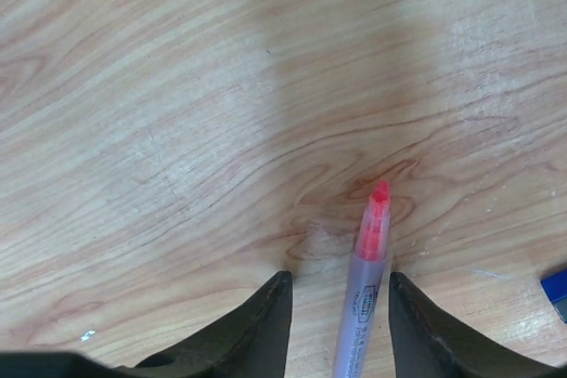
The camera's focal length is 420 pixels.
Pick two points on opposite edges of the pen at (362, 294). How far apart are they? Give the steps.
Actual size: about 1.1 cm
Endpoints: (346, 291), (376, 297)
Apparent size = sqrt((376 - 346)^2 + (297 - 291)^2) = 31 px
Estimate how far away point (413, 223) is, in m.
0.14
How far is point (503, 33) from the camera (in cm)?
10.4
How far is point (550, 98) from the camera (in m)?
0.11
